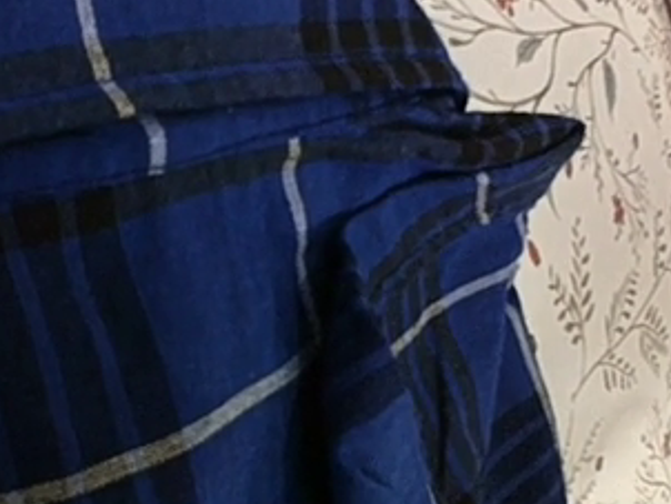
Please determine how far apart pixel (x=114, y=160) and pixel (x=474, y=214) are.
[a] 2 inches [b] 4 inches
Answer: [b] 4 inches
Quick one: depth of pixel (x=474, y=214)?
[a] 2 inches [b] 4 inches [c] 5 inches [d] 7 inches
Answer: [d] 7 inches
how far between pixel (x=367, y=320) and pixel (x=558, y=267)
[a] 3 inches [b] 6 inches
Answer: [b] 6 inches
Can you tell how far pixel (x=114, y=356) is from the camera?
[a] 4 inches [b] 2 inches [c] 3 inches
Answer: [a] 4 inches
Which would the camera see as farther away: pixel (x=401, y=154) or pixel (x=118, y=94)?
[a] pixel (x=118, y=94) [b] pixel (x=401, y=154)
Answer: [b] pixel (x=401, y=154)
